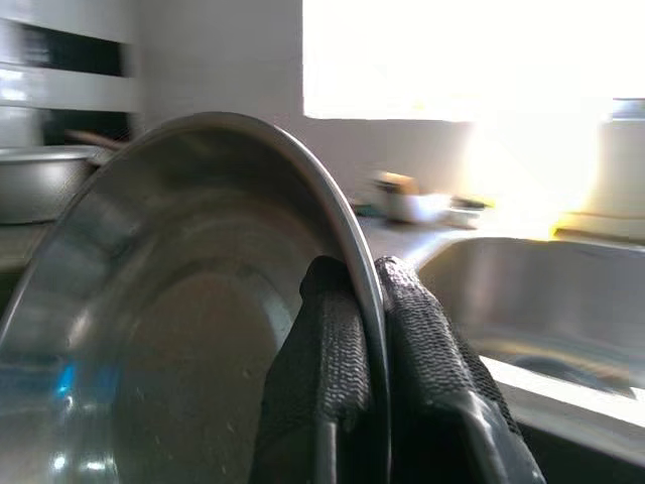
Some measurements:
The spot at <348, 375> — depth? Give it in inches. 2.4 inches
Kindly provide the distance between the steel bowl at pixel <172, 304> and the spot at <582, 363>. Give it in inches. 28.3 inches
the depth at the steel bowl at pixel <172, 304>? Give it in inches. 6.4 inches
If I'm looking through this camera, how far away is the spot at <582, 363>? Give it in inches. 26.1 inches
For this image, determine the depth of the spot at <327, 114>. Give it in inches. 37.2 inches
